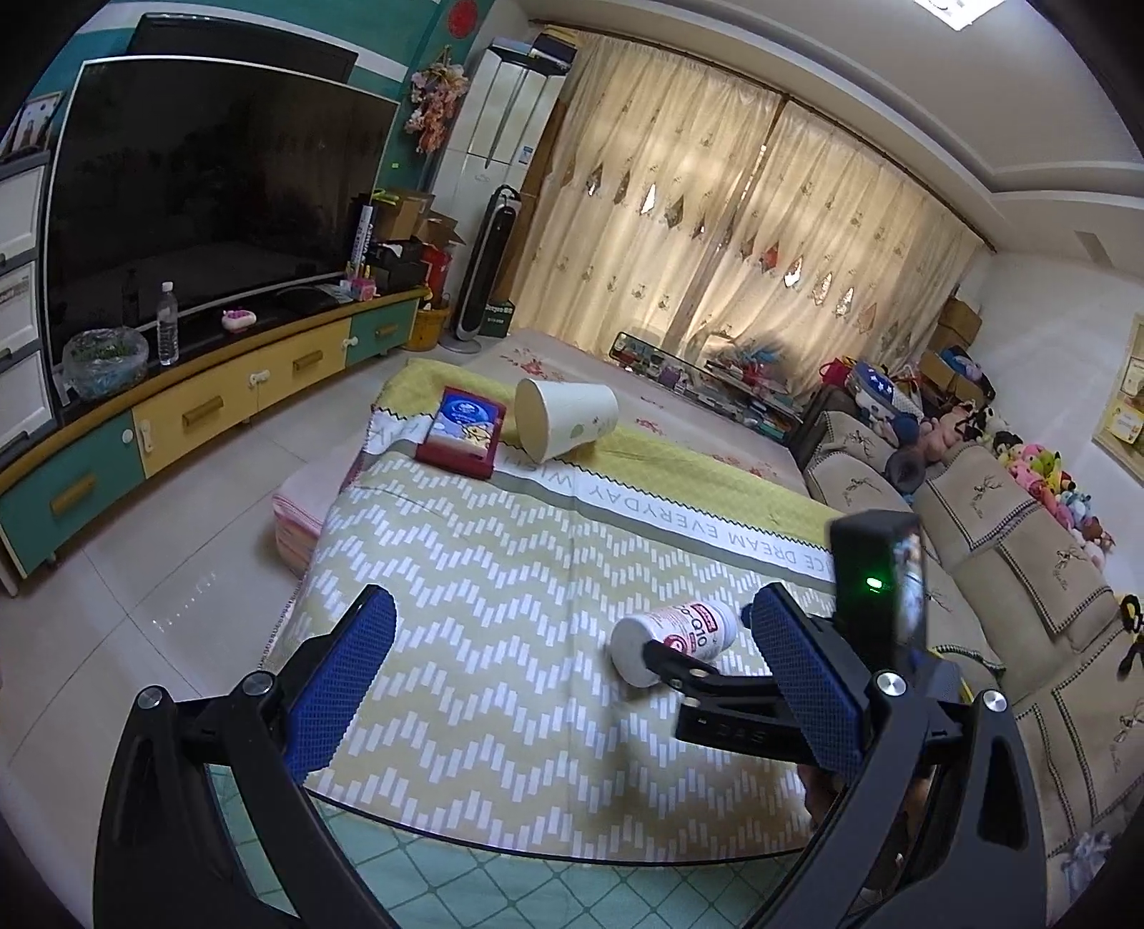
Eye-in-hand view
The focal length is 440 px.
<question>A rope from the camera is just long enough to reach the tower fan. Would it reach the white paper cup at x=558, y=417 too?</question>
<answer>yes</answer>
<question>Using a depth slice that isolates whichever of the white paper cup and the tower fan is nearer, would the slice exclude the tower fan?</question>
<answer>yes</answer>
